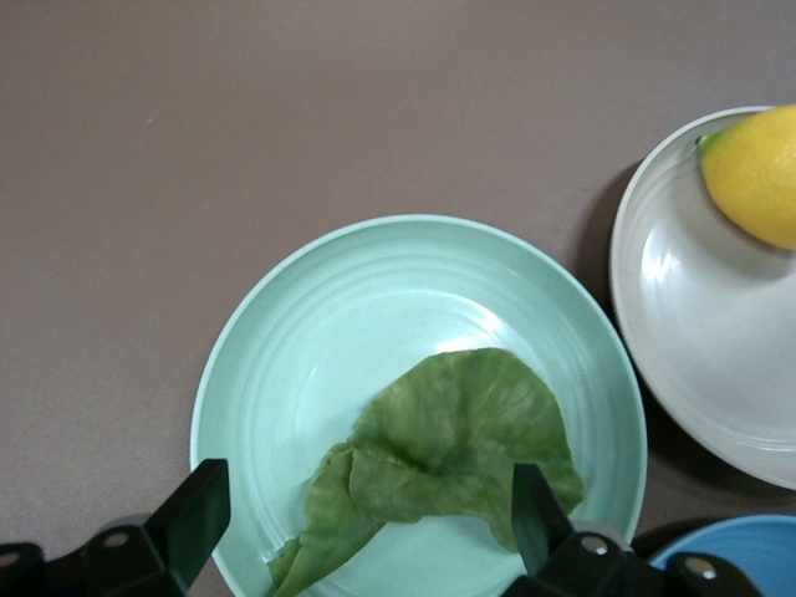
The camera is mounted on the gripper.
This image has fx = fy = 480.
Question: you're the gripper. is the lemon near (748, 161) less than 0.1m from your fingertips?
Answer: no

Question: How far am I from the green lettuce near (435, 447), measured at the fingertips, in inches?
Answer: 2.4

